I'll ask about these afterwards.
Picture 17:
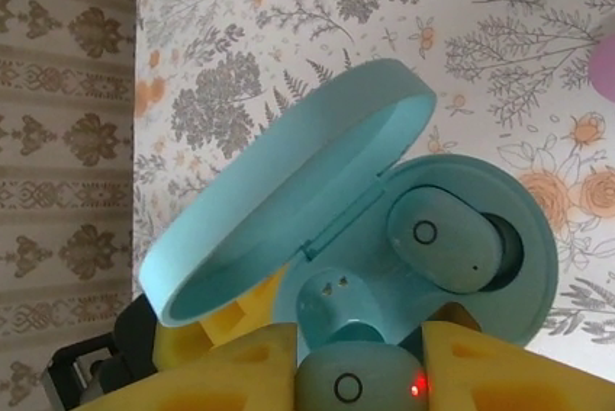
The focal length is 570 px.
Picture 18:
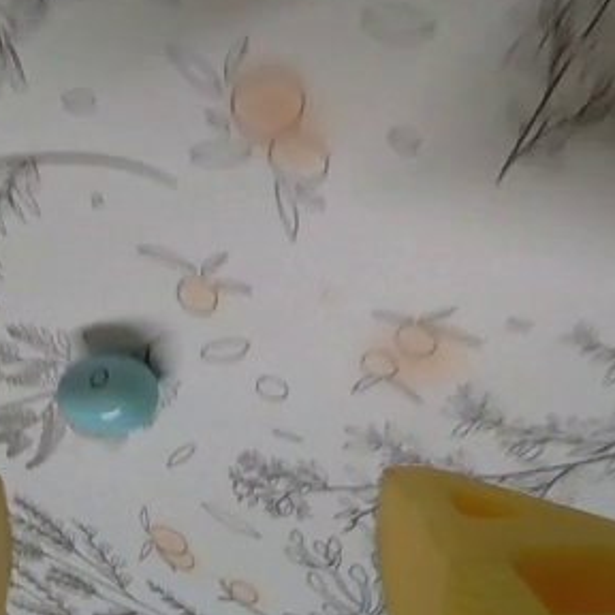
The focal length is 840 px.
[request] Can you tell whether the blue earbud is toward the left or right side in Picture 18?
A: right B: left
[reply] B
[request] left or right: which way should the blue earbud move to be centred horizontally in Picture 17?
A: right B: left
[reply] B
